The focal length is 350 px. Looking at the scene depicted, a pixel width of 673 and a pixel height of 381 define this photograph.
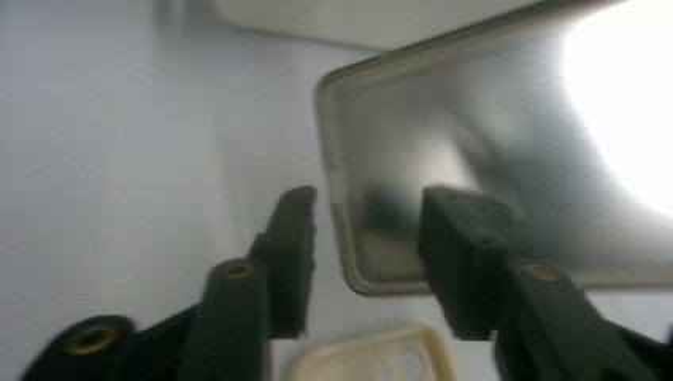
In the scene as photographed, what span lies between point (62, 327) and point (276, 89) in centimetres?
16.8

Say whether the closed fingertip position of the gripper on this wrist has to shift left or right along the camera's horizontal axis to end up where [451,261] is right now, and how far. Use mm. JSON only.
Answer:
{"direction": "right", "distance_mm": 17}

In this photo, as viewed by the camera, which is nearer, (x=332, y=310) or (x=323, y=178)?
(x=332, y=310)

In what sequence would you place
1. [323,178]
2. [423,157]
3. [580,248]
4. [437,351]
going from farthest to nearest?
[323,178]
[437,351]
[423,157]
[580,248]

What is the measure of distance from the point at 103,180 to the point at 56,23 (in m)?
0.11

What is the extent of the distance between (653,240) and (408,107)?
0.268 ft

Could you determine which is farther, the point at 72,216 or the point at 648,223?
the point at 72,216

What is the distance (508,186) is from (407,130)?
4.4 cm

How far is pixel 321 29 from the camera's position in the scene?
0.815 ft

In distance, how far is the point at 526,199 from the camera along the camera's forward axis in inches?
3.96

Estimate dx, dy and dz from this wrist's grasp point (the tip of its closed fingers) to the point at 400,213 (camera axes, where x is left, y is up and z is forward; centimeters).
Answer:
(-1.3, -0.1, 0.7)

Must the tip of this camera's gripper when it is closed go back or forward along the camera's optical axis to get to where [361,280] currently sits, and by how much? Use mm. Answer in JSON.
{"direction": "forward", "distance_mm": 28}

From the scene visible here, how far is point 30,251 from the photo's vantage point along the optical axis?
0.475 feet

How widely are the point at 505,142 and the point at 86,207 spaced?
7.14 inches

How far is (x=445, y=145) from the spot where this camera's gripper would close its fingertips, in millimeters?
41

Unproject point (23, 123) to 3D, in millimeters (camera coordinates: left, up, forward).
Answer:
(152, 33, 167)

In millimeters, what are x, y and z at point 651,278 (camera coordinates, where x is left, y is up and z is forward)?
(-82, -23, 90)

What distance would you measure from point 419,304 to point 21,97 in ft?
0.77

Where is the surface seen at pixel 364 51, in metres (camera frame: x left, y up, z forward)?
(-0.023, 0.111, 0.275)

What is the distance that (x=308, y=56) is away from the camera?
25.2cm

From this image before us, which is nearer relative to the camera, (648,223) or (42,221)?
(648,223)

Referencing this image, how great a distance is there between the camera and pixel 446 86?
0.11 m

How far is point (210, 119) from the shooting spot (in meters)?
0.20

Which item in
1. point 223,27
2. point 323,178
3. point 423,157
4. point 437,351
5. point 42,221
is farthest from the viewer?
point 223,27

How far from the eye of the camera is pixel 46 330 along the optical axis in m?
0.14

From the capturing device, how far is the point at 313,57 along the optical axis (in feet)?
0.83

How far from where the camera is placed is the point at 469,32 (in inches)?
3.91
